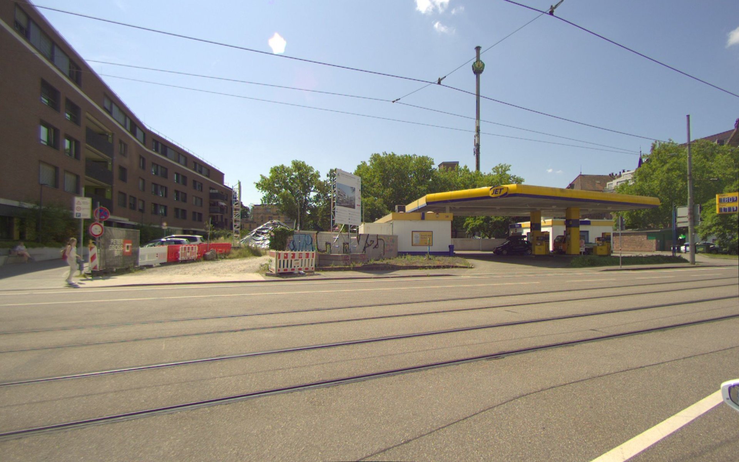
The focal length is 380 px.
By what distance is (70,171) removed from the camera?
108ft

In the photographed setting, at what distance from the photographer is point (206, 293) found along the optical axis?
10365mm

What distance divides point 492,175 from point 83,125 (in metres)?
61.9

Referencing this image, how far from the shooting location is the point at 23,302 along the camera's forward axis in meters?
8.88

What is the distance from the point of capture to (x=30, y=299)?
935 cm

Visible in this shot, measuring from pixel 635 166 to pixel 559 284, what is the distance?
69.3 metres

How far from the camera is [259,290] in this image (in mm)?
10973

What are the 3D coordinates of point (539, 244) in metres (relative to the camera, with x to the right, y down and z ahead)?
(16.30, 1.00, 36.88)

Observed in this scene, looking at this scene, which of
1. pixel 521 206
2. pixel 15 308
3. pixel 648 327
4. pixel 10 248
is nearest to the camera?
pixel 648 327

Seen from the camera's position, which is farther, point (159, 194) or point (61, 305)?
point (159, 194)

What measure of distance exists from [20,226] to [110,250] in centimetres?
1222

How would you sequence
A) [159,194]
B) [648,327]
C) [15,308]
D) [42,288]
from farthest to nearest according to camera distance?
[159,194] → [42,288] → [15,308] → [648,327]

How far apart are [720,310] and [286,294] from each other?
10232mm

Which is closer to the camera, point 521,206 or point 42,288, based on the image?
point 42,288

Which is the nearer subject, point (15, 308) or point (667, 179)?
point (15, 308)

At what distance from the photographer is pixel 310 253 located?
18.8 meters

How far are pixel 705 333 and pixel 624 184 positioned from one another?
227 feet

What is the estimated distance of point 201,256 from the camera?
2636 centimetres

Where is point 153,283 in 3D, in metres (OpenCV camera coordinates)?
(-7.85, 1.73, 13.60)

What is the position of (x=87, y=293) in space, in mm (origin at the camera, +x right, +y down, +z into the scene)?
(-7958, 1608, 10579)

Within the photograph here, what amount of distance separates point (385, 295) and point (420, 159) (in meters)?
65.1

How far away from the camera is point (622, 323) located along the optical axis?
22.7 ft

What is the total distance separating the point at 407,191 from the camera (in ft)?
232
